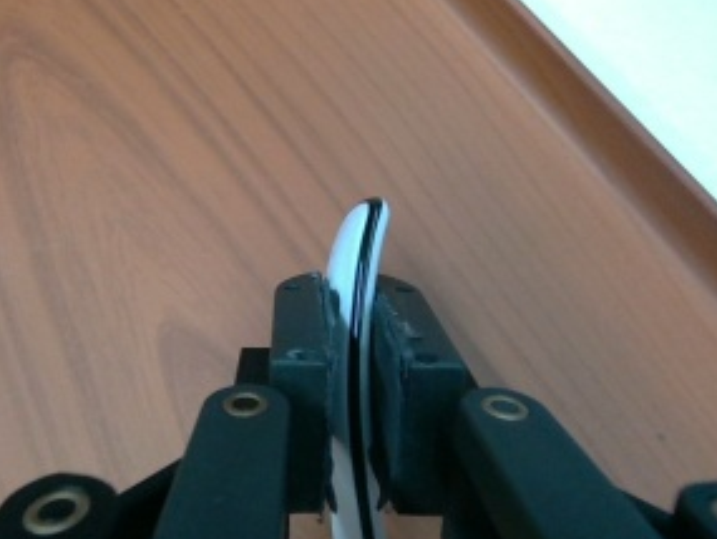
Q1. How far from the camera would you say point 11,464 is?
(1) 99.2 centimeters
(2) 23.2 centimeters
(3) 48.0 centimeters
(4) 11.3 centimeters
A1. (4)

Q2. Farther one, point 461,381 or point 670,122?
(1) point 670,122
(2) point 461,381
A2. (1)

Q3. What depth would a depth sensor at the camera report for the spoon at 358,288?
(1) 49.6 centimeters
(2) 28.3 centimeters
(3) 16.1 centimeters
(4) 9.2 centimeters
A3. (4)

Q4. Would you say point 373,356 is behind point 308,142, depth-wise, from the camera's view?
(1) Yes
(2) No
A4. (2)

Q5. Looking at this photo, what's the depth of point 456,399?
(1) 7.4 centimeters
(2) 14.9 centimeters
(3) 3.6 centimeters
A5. (1)

